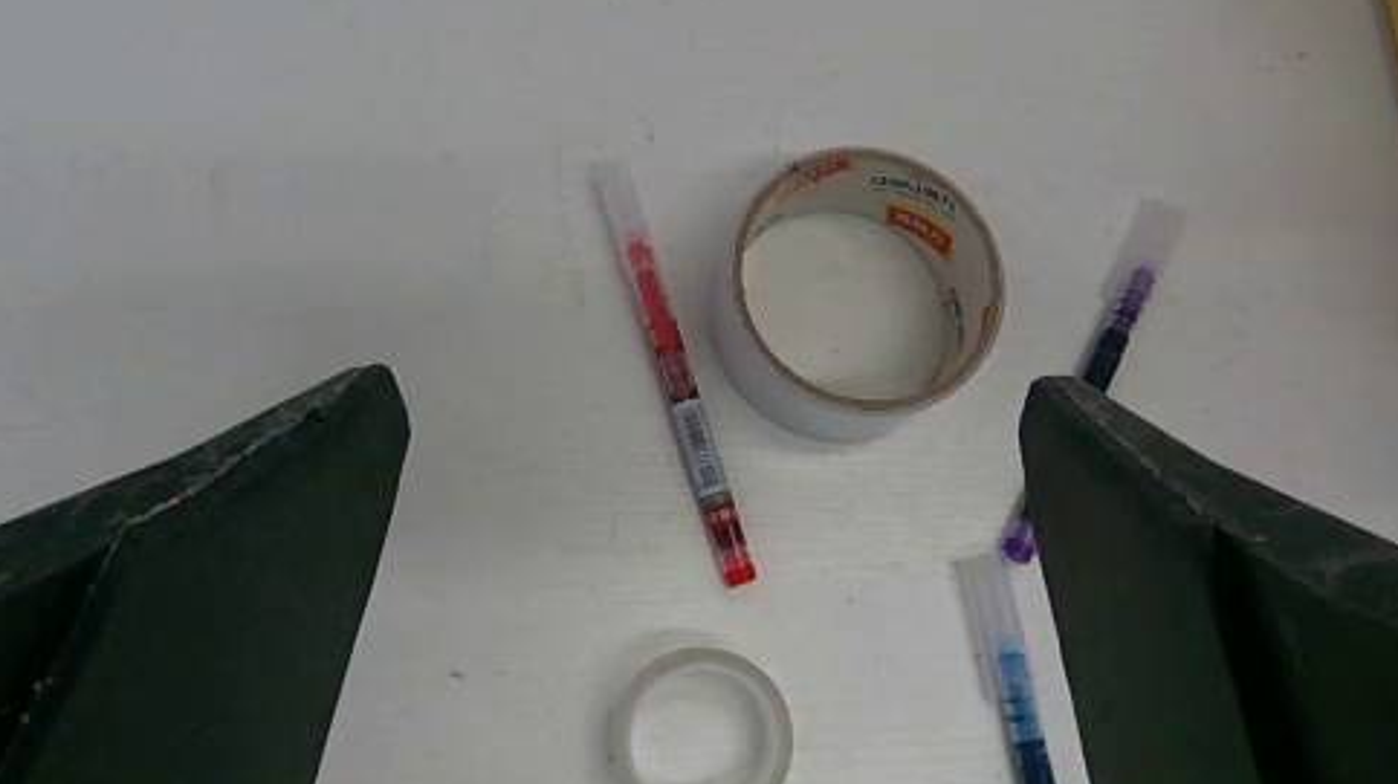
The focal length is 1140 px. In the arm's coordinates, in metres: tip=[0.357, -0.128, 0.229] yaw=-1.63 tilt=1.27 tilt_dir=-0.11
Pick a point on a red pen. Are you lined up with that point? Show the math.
Red pen: at (696, 441)
Going straight down, the gripper lands at: (613, 582)
Gap right in the image ≈ 0.024 m
Gap up in the image ≈ 0.042 m
Image right, in the arm's axes = (cos(yaw), sin(yaw)) = (cos(-1.63), sin(-1.63)) = (-0.059, -0.998)
Image up, in the arm's axes = (-sin(yaw), cos(yaw)) = (0.998, -0.059)
Move = gap right · image right + gap up · image up = 0.024 · (-0.059, -0.998) + 0.042 · (0.998, -0.059) = (0.041, -0.026) m
New position = tip + move = (0.357, -0.128) + (0.041, -0.026) = (0.398, -0.154) m
Distance to move = √(0.041² + (-0.026)²) = 0.049 m
Lined up (within 0.02 m)? 0.049 ≥ 0.02, so no
